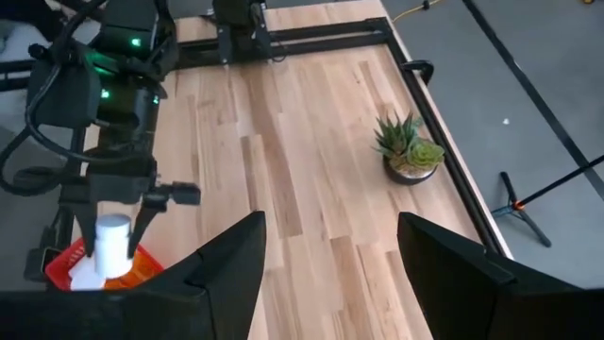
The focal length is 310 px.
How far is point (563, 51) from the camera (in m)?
2.09
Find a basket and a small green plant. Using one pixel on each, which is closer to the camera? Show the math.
Basket: at (147, 268), depth: about 49.1 cm
Small green plant: at (413, 155), depth: about 55.4 cm
Comparison: 49.1 < 55.4
Closer to the camera: basket
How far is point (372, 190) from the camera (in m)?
0.60
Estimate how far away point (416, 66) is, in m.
0.73
